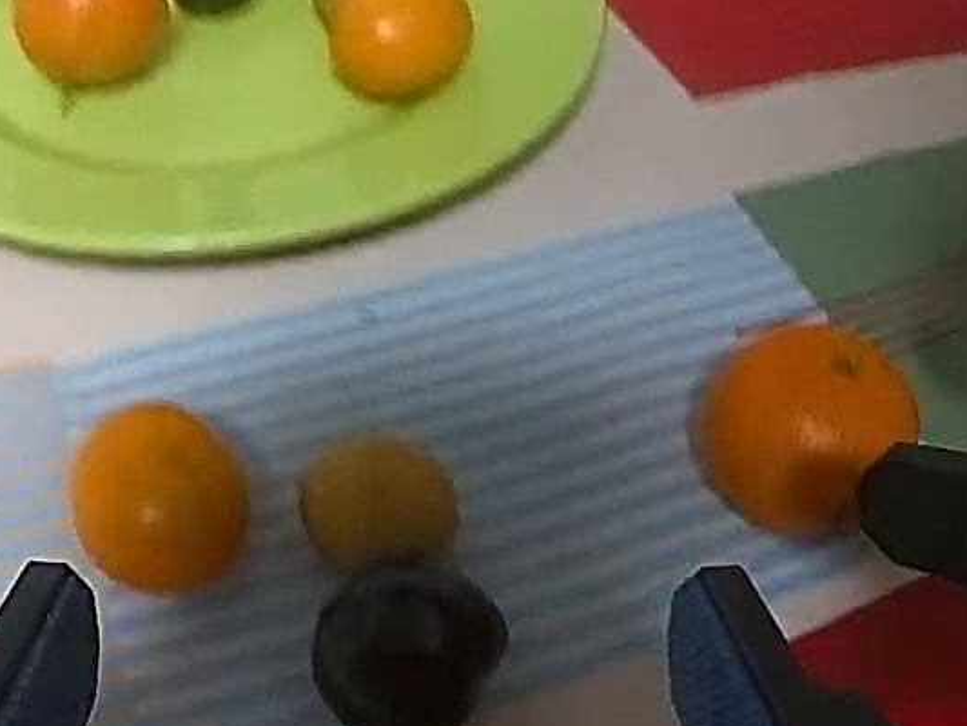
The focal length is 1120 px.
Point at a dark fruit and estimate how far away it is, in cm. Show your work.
Pixel: (410, 643)
Opposite edges: (323, 607), (478, 695)
Size in the image = sqrt((478 - 323)^2 + (695 - 607)^2) = 178 px
Real size ≈ 2.8 cm
Depth = focal length * real size / size in the image = 1120 * 2.8 / 178 = 17.6 cm
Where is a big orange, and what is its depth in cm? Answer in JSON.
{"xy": [804, 407], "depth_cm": 18.5}
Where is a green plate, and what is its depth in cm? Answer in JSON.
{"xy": [238, 153], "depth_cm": 26.9}
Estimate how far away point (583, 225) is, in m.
0.26
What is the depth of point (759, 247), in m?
0.26
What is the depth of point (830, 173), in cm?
27.8
